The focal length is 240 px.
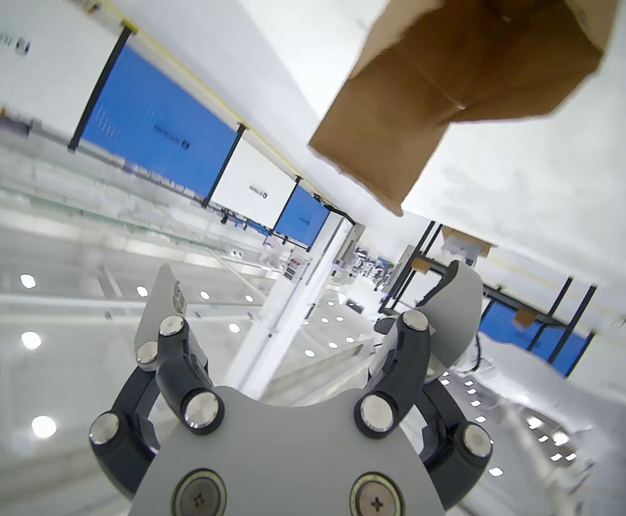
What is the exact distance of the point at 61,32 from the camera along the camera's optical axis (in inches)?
61.03

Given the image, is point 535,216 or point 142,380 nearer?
point 142,380

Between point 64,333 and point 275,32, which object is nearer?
point 275,32

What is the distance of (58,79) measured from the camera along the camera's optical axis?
1687 millimetres

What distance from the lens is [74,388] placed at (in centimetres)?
268.3

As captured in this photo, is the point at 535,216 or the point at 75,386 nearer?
the point at 535,216

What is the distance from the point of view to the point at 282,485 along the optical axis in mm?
45

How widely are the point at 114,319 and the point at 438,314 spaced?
4373 millimetres

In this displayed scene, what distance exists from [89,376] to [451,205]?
4192mm

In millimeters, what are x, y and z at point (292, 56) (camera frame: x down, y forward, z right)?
(-269, 315, -10)

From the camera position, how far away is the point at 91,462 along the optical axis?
7.681 ft

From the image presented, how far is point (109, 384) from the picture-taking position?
2.957 metres

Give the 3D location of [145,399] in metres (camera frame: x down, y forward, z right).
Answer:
(0.051, 0.077, -0.052)

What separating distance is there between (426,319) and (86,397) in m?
4.158

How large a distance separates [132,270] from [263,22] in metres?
4.466

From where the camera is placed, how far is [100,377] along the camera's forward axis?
292.7 cm

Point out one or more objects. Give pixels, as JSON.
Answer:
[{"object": "carton", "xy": [440, 88]}]

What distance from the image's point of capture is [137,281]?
3758 millimetres
